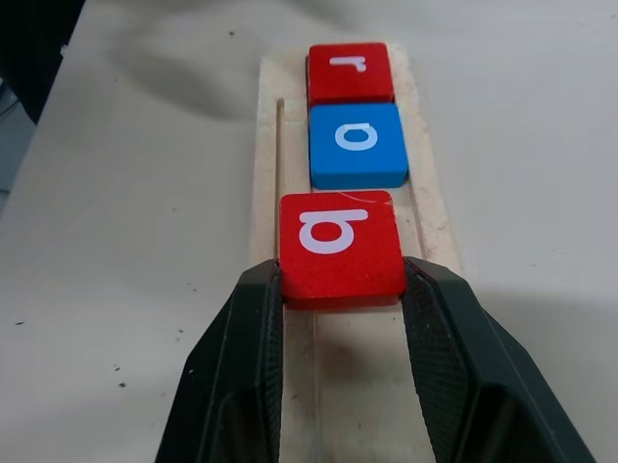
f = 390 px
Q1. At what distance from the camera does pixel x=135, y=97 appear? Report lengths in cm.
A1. 15.8

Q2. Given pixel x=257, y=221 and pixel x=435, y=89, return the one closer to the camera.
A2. pixel x=257, y=221

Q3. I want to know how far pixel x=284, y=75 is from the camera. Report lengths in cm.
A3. 15.2

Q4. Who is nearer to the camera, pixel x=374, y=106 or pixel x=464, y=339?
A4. pixel x=464, y=339

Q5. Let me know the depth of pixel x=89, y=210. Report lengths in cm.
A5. 13.0

